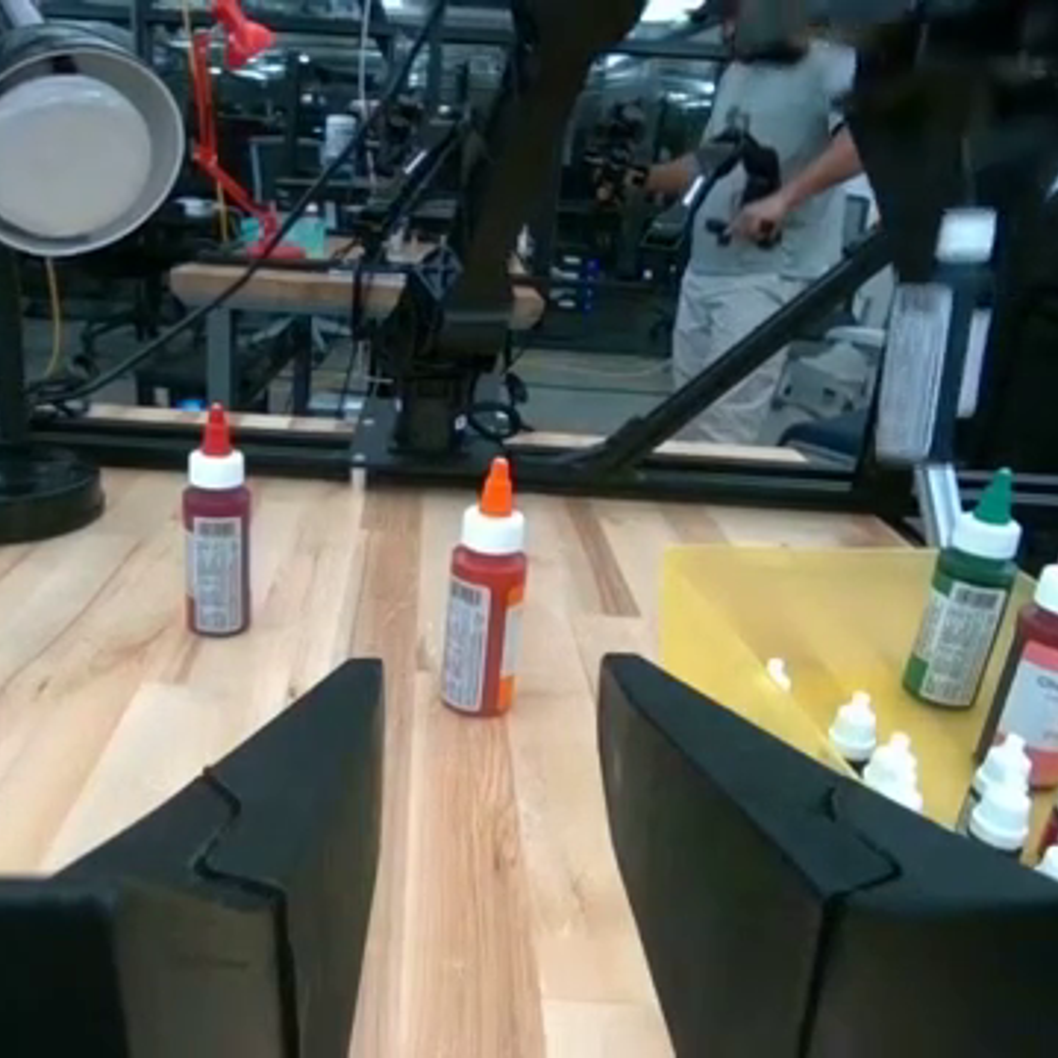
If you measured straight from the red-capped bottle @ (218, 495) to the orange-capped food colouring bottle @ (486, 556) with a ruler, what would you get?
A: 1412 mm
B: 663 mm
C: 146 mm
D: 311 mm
C
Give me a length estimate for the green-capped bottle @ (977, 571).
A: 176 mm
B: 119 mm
B
